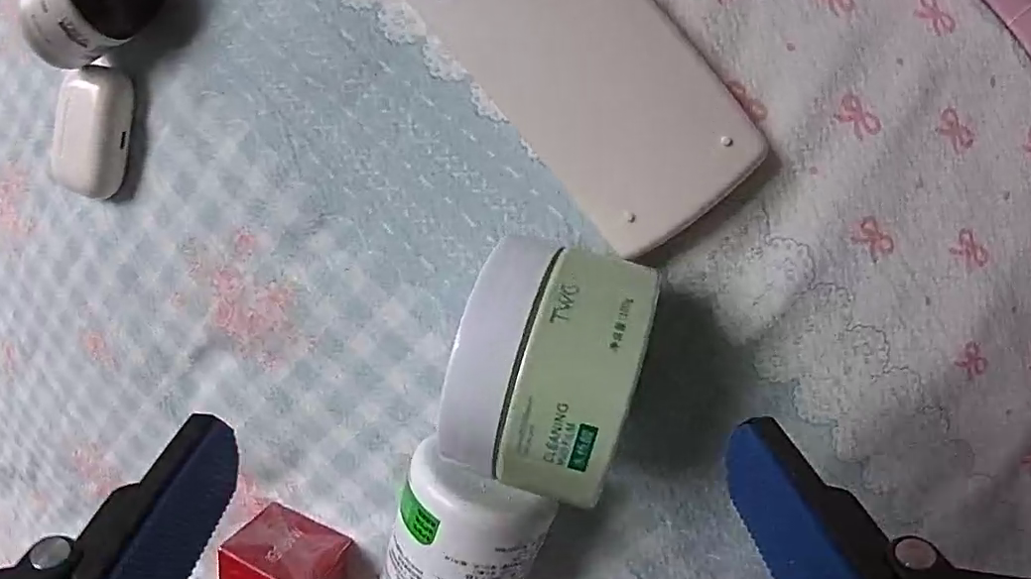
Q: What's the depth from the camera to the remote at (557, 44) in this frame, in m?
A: 0.167
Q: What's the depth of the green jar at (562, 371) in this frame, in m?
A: 0.135
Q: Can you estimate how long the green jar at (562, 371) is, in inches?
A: 2.5
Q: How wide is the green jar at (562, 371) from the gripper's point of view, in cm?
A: 4.3
